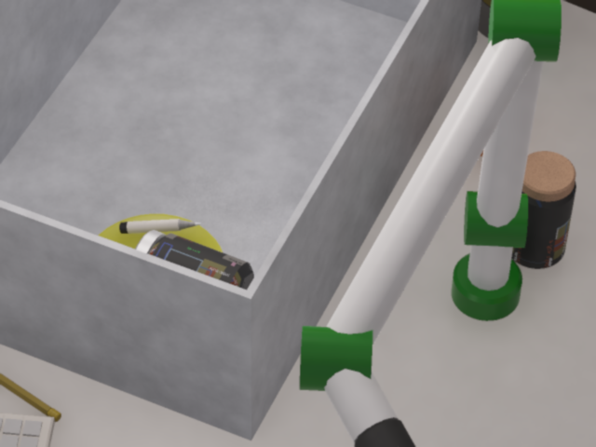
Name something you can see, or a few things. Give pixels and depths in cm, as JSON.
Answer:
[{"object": "marker", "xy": [155, 225], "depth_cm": 211.7}]

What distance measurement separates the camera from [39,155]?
7.296ft

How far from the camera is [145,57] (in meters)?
2.321

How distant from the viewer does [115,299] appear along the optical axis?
1.918m

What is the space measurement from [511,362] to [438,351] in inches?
2.90

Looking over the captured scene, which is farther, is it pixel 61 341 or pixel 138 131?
pixel 138 131

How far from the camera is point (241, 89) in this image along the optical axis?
2.291m

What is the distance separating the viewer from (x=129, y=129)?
2.249 m

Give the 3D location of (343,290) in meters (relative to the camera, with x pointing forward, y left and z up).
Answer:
(2.114, -0.046, -0.068)

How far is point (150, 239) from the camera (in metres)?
2.026

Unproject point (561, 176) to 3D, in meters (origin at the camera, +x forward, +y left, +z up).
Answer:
(2.056, -0.260, 0.047)

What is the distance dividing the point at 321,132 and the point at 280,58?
122mm

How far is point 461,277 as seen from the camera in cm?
208.3

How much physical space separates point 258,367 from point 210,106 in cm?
43.8

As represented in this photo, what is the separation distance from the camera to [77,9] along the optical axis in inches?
89.43

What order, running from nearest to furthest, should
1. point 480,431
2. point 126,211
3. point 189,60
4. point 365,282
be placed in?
point 365,282
point 480,431
point 126,211
point 189,60

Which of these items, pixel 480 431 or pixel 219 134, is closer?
pixel 480 431

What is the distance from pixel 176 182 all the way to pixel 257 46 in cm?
22.1
